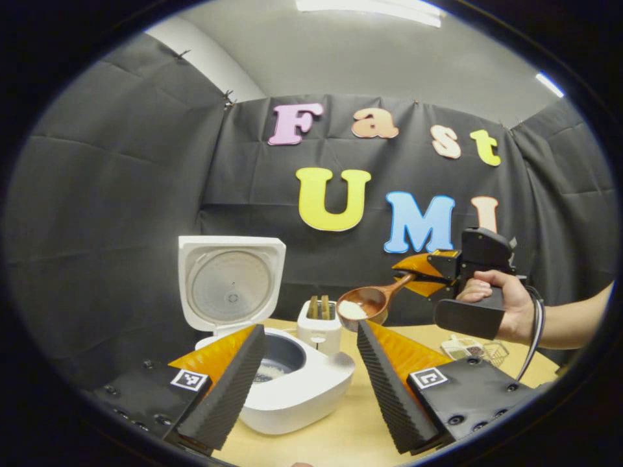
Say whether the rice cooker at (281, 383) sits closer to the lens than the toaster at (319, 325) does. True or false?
True.
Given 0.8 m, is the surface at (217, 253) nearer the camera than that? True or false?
True.
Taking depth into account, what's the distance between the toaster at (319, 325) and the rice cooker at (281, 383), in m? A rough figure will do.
0.29 m.
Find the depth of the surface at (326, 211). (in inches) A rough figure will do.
37 in.
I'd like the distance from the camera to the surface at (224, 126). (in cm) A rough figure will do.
104 cm.
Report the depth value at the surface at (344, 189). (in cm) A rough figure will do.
95 cm.
